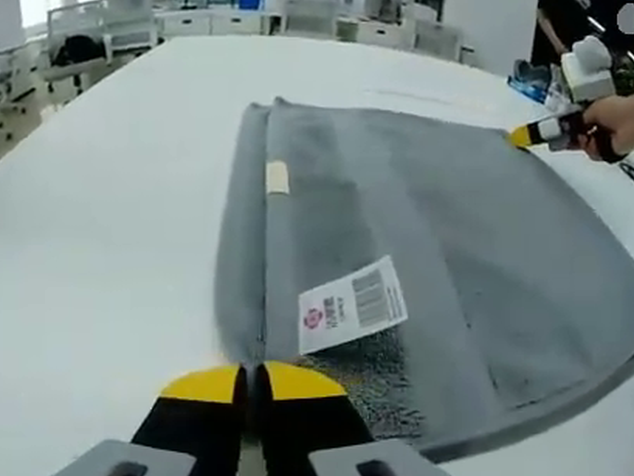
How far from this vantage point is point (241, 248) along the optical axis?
180 millimetres

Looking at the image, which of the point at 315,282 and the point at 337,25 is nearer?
the point at 315,282

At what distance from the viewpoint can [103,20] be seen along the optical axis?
176.2 centimetres

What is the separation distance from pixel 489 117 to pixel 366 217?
43.4cm

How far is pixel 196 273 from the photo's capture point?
0.533 ft

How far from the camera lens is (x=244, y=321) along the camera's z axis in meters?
0.14

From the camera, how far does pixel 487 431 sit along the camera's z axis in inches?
4.39

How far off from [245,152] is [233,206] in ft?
0.25

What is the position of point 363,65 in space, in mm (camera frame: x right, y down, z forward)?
(111, -364, 634)

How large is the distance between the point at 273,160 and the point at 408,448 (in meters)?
0.23

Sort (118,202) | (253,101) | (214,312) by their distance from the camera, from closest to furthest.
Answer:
(214,312) → (118,202) → (253,101)

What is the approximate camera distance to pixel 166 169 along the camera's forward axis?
9.19 inches

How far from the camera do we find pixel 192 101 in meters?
0.36

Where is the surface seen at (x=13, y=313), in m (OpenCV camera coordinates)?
(-0.158, 0.045, 0.115)

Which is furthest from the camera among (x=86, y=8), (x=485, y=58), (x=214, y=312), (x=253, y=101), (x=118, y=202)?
(x=485, y=58)

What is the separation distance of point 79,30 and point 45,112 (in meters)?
1.02

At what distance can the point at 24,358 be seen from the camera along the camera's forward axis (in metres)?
0.10

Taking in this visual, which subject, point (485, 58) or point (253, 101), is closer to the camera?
point (253, 101)

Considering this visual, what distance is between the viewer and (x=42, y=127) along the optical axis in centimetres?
27.9

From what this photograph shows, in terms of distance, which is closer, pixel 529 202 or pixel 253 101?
pixel 529 202

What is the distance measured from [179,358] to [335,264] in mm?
90

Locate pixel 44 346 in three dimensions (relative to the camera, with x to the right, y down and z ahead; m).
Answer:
(-0.126, 0.056, 0.110)

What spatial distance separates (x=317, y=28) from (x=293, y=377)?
2862mm
